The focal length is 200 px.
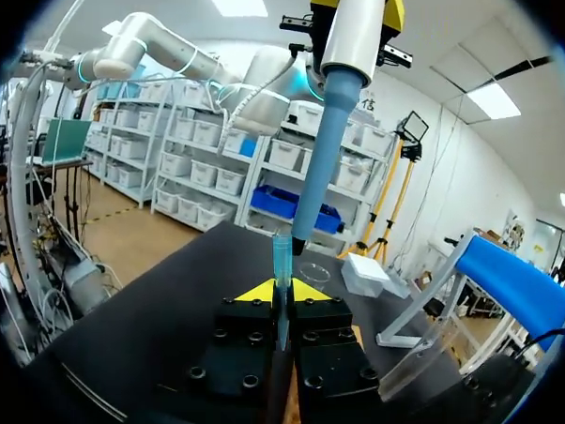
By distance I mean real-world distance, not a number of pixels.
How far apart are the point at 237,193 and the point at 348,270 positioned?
166.7 centimetres

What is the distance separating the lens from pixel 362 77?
6.5 cm

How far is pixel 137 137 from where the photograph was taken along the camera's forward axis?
2319 mm

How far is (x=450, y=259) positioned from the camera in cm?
24.7

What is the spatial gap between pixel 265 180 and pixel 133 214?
1697mm

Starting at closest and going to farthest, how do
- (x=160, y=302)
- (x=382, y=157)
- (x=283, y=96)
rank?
1. (x=160, y=302)
2. (x=283, y=96)
3. (x=382, y=157)

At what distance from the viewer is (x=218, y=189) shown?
6.548ft

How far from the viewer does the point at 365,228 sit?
5.779 feet

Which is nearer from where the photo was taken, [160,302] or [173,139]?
[160,302]

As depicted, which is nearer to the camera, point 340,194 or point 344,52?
point 344,52

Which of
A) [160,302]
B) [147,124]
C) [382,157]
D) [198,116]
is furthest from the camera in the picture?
[198,116]

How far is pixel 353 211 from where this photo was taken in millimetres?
2289

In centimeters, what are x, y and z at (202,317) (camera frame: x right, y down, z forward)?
(-13.0, 17.2, 27.0)

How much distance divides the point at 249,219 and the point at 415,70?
264.1cm

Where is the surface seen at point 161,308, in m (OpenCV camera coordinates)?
(-0.196, 0.157, 0.250)

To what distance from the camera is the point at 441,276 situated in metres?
0.248

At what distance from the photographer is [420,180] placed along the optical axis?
206.7 centimetres

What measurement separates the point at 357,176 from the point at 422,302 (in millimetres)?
1561

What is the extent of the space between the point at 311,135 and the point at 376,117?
3.255ft

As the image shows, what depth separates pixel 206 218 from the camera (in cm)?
194.6

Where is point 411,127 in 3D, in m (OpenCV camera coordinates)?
(1.110, -0.728, 1.326)

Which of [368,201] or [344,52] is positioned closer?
[344,52]

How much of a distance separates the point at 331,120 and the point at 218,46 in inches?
128.52
